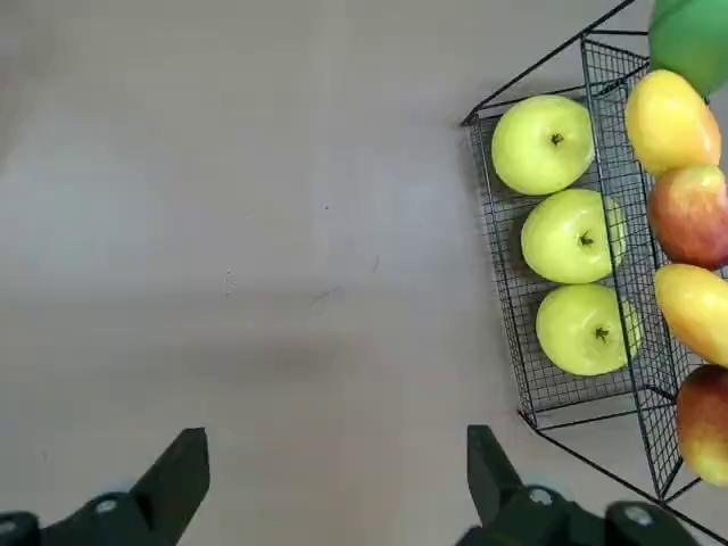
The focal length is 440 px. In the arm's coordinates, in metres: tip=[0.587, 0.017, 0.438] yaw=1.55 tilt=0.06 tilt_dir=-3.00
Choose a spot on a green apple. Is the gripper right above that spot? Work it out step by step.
Green apple: at (542, 147)
Spot straight below the gripper: (363, 297)
Gap right in the picture ≈ 0.192 m
Gap up in the picture ≈ 0.171 m
Picture right, in the arm's axes = (cos(yaw), sin(yaw)) = (cos(1.55), sin(1.55)) = (0.021, 1.000)
Picture up, in the arm's axes = (-sin(yaw), cos(yaw)) = (-1.000, 0.021)
Move = gap right · picture right + gap up · picture up = 0.192 · (0.021, 1.000) + 0.171 · (-1.000, 0.021) = (-0.167, 0.196) m
Goal = tip + move = (0.587, 0.017) + (-0.167, 0.196) = (0.420, 0.213) m
Length of the move = √((-0.167)² + 0.196²) = 0.257 m
Lined up (within 0.02 m)? 0.257 ≥ 0.02, so no
